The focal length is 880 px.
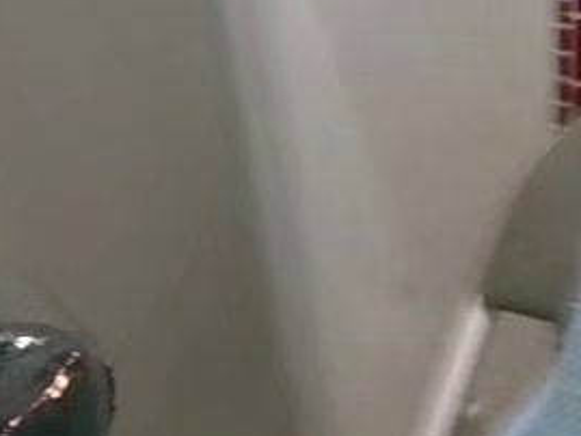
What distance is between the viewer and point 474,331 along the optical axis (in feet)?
1.969

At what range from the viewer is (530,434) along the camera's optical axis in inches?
18.55

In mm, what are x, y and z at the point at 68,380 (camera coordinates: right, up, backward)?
(-23, -17, -88)

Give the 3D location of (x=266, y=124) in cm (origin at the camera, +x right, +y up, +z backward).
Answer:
(-2.3, 8.9, -86.7)

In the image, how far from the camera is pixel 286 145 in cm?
86.3

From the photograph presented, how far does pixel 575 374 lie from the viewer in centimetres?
45.7

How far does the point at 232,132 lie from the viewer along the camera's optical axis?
33.54 inches

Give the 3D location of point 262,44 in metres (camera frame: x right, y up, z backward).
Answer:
(-0.026, 0.159, -0.840)

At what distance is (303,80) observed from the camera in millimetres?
835

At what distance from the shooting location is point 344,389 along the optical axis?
3.035 ft

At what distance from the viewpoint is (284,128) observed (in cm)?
85.9

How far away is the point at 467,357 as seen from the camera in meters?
0.606
